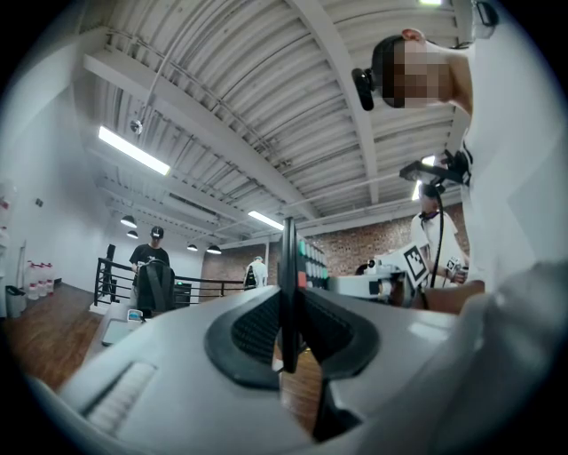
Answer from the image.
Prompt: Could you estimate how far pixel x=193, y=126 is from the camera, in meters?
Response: Roughly 1.160 m.

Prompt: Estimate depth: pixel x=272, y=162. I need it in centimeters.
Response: Roughly 221.3 cm.

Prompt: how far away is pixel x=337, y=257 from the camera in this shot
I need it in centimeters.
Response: Roughly 331.8 cm.

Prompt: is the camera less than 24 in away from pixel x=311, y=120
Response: No.

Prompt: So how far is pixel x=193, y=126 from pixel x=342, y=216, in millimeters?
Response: Roughly 3546 mm.

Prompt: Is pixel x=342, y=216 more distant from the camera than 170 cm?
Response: Yes.

